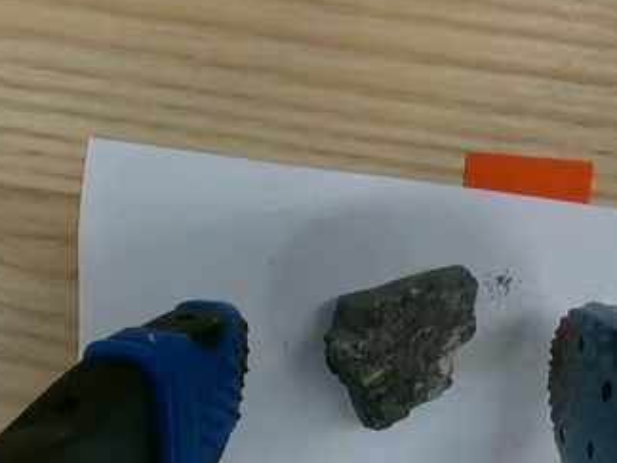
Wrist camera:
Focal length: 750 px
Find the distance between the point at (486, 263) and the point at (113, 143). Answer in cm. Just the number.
6.6
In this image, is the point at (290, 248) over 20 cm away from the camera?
Nope
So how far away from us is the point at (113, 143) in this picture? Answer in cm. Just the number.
12.8
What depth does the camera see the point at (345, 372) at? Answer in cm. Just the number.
11.6
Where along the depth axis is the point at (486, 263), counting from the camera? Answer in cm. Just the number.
12.8
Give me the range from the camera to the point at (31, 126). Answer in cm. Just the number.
12.8
